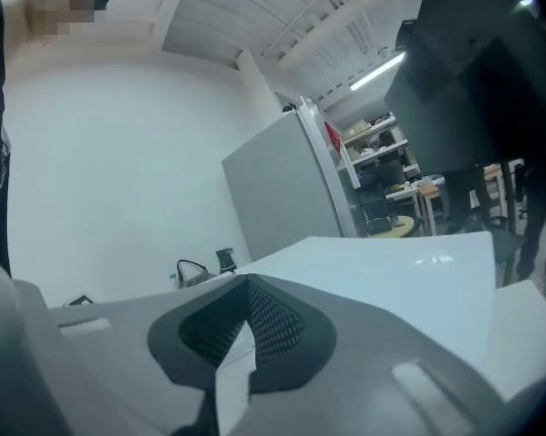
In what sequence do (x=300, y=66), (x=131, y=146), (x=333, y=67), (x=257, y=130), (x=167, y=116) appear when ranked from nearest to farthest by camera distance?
(x=131, y=146)
(x=167, y=116)
(x=257, y=130)
(x=300, y=66)
(x=333, y=67)

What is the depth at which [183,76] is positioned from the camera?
0.86 m

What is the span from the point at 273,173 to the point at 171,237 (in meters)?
0.61

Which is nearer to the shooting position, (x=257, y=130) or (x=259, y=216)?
(x=259, y=216)

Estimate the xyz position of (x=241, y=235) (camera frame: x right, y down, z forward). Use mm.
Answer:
(-202, 117, 982)

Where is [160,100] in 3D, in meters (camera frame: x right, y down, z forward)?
(-0.757, -0.803, 0.720)

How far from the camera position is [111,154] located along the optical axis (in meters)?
0.52

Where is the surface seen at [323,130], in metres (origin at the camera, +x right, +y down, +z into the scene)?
(0.225, -0.370, 0.602)

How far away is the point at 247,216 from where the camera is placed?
2.737 feet

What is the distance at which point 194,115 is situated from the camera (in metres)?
0.89

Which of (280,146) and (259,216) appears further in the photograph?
(259,216)

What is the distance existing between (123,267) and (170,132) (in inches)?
32.52

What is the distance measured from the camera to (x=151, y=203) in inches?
25.65

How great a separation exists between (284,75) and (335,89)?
1735 millimetres

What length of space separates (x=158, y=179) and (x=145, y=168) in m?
0.10

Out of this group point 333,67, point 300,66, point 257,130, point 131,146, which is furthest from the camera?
point 333,67

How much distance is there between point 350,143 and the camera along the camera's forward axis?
2.70 m

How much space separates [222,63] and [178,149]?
1438 mm

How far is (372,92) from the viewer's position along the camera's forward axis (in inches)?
91.71

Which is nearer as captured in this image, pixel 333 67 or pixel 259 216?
pixel 259 216

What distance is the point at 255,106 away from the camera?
133.4 centimetres

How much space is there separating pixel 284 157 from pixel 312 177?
0.16 m

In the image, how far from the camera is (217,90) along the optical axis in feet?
3.52
